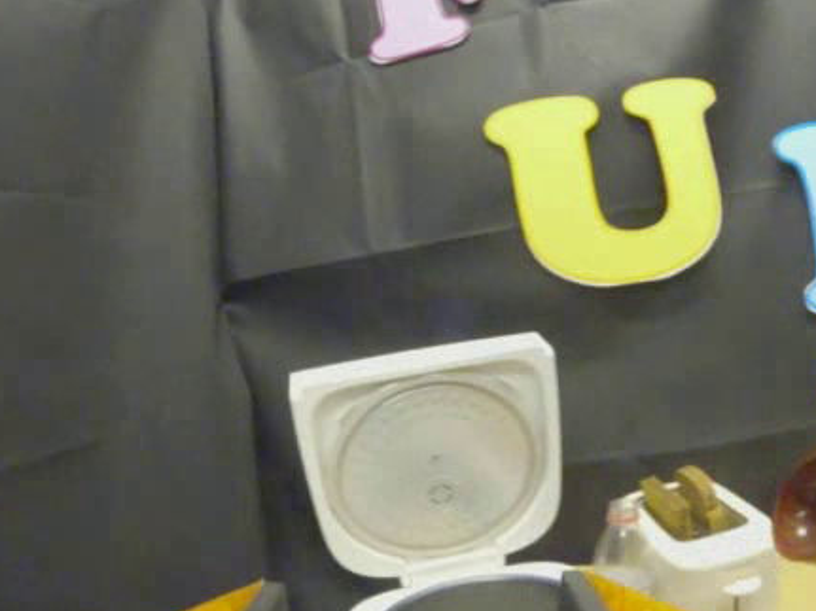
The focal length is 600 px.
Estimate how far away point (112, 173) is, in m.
0.92
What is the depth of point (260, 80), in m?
1.10
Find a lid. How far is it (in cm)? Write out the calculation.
Pixel: (425, 424)
Endpoints: (305, 477), (558, 440)
Size in pixels = sqrt((558 - 305)^2 + (477 - 440)^2) = 256 px
True size: about 26.2 cm
Distance from the camera = focal length * true size / size in pixels = 600 * 26.2 / 256 = 61.4 cm
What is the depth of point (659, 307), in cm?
85.2
